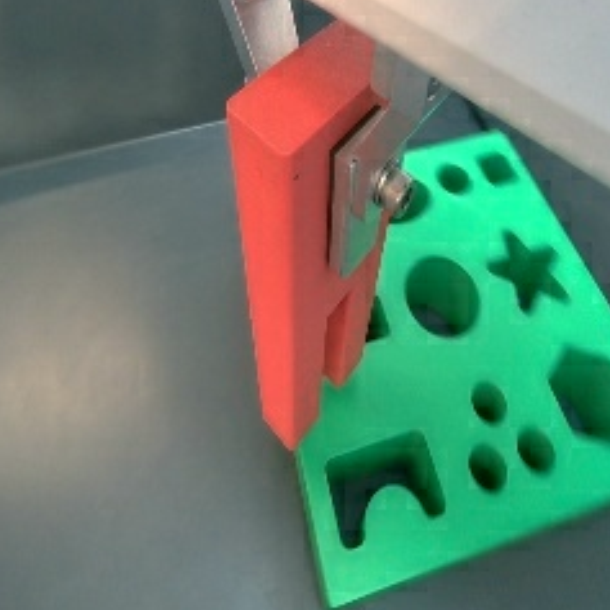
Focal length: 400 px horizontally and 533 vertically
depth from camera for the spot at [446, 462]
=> 23.8 cm
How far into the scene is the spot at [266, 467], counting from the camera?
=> 28.3 cm
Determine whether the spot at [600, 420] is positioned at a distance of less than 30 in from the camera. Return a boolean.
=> true
